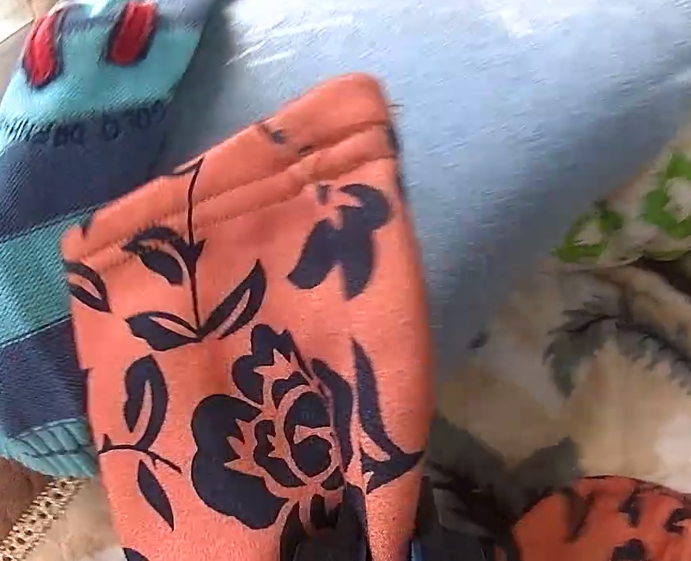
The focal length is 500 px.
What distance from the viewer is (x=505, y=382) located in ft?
0.98

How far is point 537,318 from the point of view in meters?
0.31

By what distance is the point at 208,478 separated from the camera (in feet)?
0.32

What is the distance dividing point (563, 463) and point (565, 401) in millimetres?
41

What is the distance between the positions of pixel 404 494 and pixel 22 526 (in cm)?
26.7

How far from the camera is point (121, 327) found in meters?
0.11

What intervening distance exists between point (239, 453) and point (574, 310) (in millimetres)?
272

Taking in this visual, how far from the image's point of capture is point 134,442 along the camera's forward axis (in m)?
0.10

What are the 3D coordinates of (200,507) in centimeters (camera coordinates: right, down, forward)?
(-3.2, 4.8, 9.6)

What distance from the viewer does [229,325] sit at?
104 mm

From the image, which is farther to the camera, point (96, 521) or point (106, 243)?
point (96, 521)

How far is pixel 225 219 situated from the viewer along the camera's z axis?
103 millimetres

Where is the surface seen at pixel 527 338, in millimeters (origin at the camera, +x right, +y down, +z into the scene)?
(118, 36, 309)

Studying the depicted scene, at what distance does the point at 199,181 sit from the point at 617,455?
311 millimetres

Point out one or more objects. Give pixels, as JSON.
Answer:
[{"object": "pale blue cushion", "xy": [499, 80]}]

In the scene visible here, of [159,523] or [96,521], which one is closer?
[159,523]

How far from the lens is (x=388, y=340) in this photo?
9.1 cm

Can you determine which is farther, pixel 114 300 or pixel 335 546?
pixel 114 300
